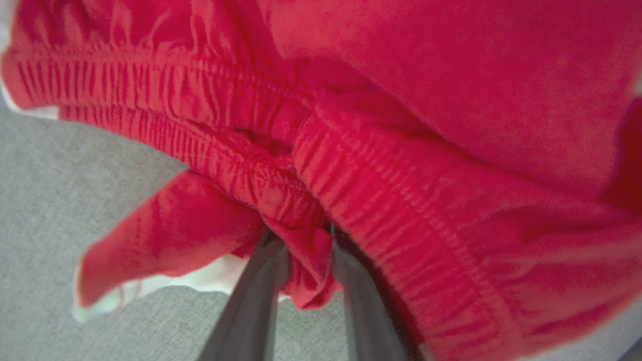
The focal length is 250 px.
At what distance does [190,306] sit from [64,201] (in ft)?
0.236

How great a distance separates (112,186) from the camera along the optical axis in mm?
99

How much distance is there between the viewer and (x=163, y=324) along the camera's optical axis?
106mm

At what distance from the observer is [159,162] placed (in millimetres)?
96

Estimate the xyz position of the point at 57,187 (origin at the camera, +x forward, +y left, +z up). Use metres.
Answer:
(0.102, 0.114, -0.006)

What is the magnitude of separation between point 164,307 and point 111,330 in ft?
0.108

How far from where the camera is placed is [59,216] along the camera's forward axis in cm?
10.4

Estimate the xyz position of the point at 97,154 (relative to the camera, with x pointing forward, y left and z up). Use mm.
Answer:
(98, 92, 8)

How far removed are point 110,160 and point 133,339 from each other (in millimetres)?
83

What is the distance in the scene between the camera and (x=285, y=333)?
4.06 inches

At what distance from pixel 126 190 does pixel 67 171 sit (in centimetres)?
3.0

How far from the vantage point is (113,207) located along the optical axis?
100 mm

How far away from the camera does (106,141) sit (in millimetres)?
98

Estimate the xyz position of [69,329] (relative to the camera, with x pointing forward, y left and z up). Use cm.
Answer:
(11.1, 12.2, -7.6)

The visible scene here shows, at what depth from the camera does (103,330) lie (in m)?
0.109

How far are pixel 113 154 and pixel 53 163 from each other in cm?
3.2

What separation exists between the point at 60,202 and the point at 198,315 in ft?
0.257

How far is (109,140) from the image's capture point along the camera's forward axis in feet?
0.319
